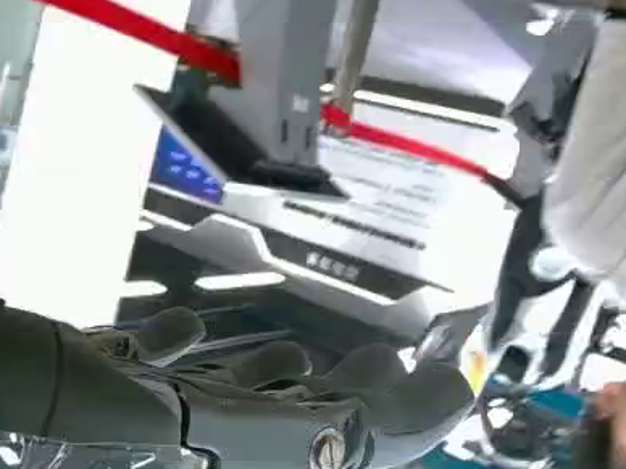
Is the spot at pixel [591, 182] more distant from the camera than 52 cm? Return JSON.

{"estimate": true}

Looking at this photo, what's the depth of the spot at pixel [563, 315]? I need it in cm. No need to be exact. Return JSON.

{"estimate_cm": 187}

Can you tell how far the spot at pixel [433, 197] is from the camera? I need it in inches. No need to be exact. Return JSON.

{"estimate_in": 287}

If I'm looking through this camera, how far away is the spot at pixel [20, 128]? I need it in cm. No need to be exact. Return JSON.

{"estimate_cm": 307}

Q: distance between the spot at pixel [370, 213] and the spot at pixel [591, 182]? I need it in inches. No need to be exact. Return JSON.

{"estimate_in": 263}

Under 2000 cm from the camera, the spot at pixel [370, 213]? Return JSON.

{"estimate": true}

